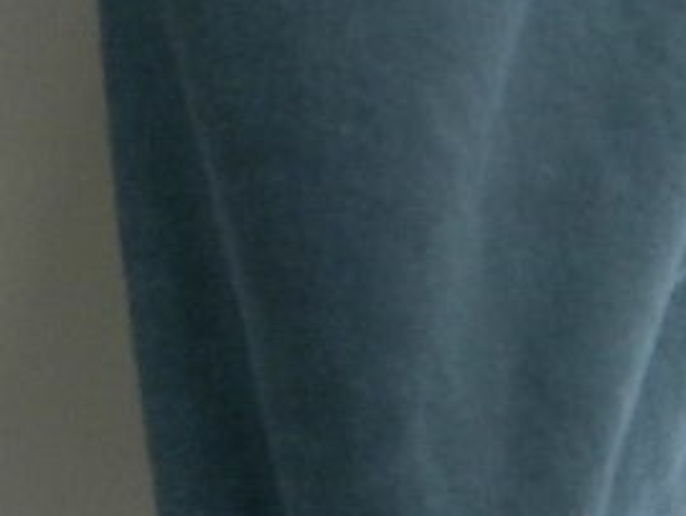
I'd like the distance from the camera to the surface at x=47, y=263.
18.2 cm, roughly.
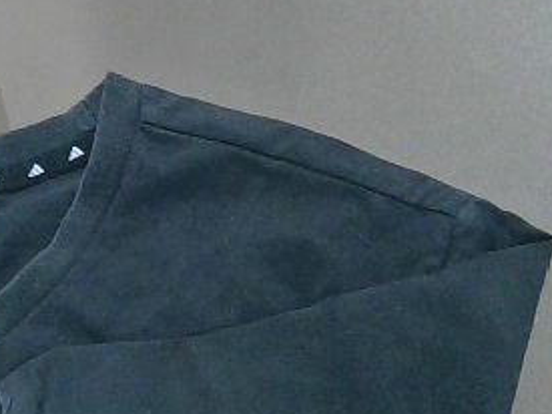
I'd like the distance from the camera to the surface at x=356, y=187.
34.2 cm, roughly.
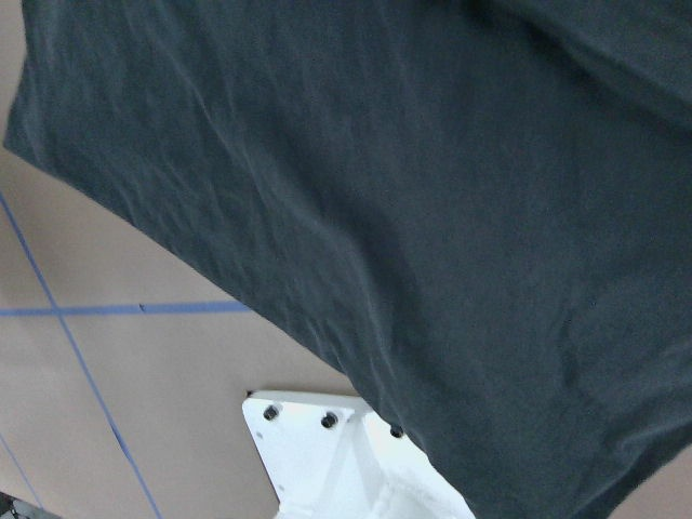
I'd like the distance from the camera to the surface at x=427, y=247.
29.2 cm, roughly.
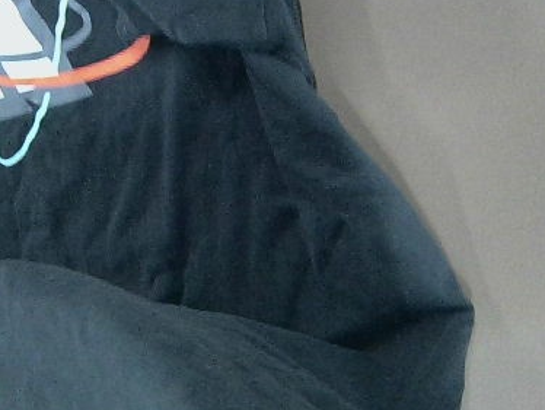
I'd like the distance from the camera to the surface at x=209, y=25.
32.0 cm, roughly.
